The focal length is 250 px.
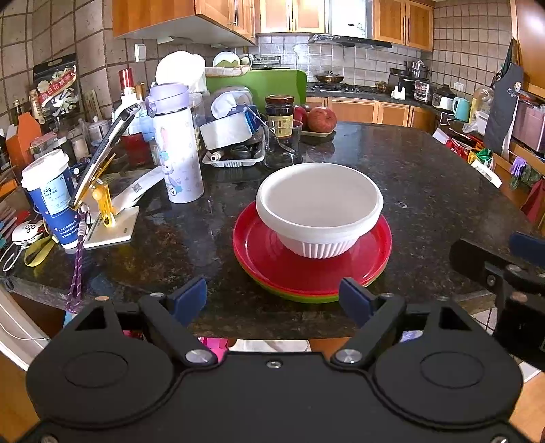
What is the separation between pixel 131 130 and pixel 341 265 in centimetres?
51.9

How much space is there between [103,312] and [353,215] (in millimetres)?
261

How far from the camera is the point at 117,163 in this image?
0.564m

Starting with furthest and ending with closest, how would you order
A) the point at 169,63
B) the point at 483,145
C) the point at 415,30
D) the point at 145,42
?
the point at 415,30 → the point at 483,145 → the point at 145,42 → the point at 169,63

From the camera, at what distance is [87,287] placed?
0.260m

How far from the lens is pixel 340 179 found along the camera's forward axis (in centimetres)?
29.4

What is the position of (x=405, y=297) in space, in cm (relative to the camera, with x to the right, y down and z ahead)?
(14.4, 8.2, 24.5)

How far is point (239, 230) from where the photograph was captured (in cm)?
30.6

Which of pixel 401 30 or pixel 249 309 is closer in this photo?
pixel 249 309

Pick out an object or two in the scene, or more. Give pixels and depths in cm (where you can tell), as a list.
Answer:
- white water bottle (175, 146)
- blue paper cup (51, 201)
- dark granite counter (426, 177): 48.3 cm
- white ribbed bowl (318, 208): 30.4 cm
- green plate (307, 298): 23.1 cm

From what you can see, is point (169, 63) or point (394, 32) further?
point (394, 32)

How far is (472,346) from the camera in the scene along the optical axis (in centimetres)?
5.1

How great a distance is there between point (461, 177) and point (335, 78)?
259.0 cm

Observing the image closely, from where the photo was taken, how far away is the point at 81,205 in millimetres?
325

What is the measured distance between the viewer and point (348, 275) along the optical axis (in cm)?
26.5

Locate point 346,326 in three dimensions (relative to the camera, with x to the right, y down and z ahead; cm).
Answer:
(7.3, 10.6, 23.6)

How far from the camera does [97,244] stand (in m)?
0.324

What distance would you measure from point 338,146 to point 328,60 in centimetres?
285.7
